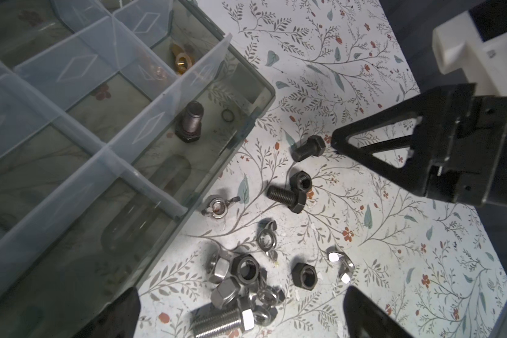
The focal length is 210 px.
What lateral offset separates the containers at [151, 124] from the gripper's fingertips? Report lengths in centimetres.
left: 7.0 cm

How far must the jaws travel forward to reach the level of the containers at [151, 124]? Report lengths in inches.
3.9 in

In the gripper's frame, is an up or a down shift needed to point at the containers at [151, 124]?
up

